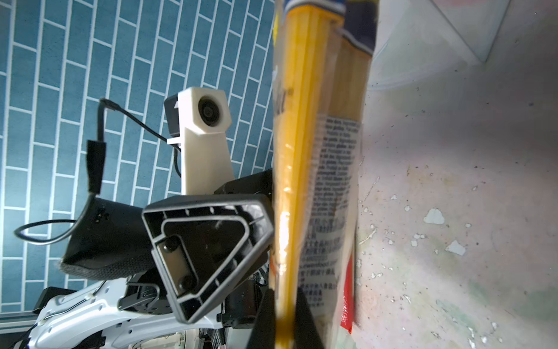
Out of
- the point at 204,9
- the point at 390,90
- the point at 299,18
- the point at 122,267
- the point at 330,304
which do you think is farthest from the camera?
the point at 204,9

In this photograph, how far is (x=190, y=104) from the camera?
0.142m

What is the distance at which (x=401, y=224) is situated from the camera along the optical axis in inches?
10.31

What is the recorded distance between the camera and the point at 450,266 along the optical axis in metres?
0.208

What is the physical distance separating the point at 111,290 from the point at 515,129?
443mm

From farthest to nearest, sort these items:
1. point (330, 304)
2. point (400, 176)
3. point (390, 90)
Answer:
point (390, 90)
point (400, 176)
point (330, 304)

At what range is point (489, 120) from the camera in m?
0.204

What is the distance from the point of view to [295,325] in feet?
0.231

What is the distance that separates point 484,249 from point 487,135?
10.6 centimetres

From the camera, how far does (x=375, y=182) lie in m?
0.308

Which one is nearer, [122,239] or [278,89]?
[278,89]

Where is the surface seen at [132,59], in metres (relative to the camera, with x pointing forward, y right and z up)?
(0.515, -0.361, 0.265)

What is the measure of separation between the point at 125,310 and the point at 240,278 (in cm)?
20.6

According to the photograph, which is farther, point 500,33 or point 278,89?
point 500,33

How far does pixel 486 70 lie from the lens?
21.5cm

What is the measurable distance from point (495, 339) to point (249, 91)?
669mm

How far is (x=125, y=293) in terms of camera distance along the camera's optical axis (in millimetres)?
211

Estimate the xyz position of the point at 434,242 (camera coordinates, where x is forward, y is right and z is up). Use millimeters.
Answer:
(225, 177, -72)

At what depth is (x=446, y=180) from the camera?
0.227 meters

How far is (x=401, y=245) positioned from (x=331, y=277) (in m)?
0.223

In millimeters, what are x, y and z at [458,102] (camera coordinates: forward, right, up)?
(232, 206, 77)

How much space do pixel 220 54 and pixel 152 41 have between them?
167mm

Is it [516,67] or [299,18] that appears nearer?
[299,18]
